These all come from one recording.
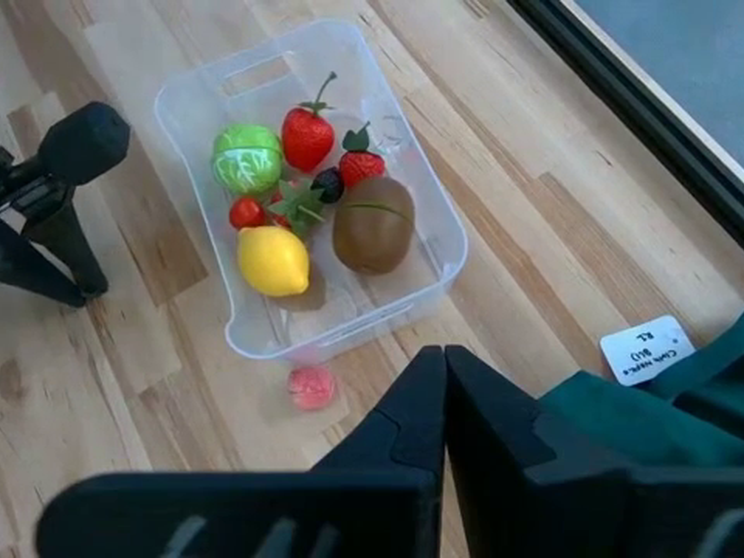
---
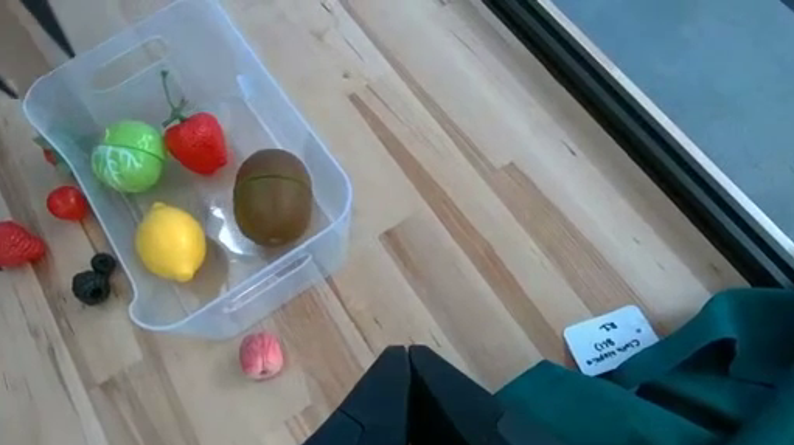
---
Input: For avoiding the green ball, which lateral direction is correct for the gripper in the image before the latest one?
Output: right
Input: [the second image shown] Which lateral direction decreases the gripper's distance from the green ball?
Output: left
